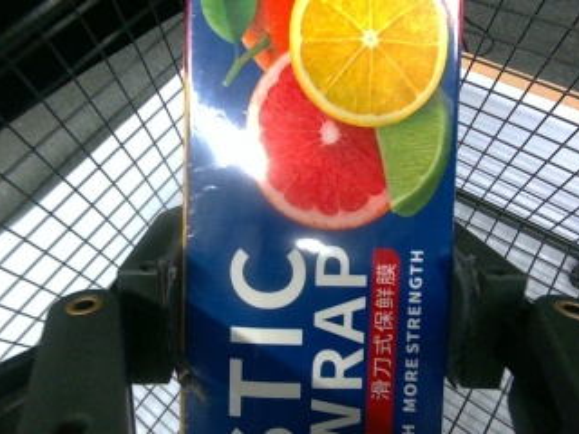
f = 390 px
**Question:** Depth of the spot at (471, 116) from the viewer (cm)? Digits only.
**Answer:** 26.6

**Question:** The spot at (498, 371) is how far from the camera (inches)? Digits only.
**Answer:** 2.6

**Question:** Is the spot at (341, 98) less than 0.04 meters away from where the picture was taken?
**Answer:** No.

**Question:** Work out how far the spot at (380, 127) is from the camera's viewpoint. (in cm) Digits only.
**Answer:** 6.8

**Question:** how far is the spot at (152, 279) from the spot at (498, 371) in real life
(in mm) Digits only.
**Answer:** 58

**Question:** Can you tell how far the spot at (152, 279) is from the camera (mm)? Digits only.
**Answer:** 60

